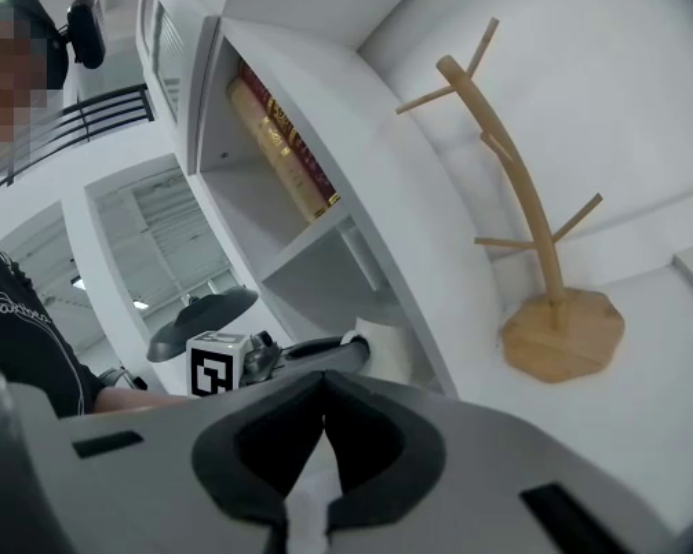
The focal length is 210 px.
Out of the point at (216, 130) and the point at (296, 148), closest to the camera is the point at (296, 148).
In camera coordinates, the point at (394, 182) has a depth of 174 millimeters.
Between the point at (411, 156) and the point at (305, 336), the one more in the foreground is the point at (411, 156).
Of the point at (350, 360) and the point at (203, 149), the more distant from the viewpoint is the point at (203, 149).
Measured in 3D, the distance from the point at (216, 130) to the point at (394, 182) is 295 millimeters.
